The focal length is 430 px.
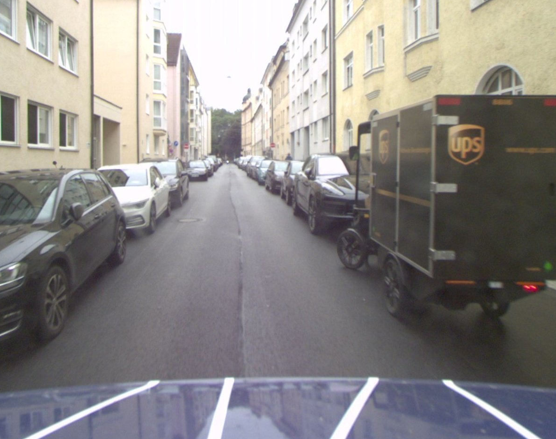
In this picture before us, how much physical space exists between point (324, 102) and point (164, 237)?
762 inches

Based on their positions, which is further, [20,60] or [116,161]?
[116,161]

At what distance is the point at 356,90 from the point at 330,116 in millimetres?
4648

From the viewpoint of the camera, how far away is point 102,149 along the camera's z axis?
58.4 ft

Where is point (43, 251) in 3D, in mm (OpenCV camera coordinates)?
(-2190, 290, 3790)

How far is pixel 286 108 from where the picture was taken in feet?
145

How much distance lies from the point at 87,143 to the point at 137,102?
1148 centimetres

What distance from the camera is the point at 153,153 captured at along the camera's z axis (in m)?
30.4

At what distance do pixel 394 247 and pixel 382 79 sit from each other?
1415 cm

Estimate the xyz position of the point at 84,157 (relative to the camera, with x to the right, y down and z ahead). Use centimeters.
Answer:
(-752, -237, 1548)

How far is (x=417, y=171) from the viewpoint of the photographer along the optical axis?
3566 mm

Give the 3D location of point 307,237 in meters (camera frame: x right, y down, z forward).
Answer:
(0.54, 0.33, 9.13)

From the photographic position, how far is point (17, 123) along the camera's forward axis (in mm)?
10361

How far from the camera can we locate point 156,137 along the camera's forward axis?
103ft

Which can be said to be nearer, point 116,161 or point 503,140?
point 503,140

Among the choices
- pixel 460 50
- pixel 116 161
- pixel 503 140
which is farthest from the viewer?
pixel 116 161

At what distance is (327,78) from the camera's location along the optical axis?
2646 cm

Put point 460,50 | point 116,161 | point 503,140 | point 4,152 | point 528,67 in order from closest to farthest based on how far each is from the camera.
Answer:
point 503,140 < point 528,67 < point 4,152 < point 460,50 < point 116,161

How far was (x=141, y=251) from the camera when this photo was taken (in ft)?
25.6

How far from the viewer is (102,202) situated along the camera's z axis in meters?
5.72

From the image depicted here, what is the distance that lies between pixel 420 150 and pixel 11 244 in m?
3.62

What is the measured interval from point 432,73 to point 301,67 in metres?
23.0

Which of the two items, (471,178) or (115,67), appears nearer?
(471,178)
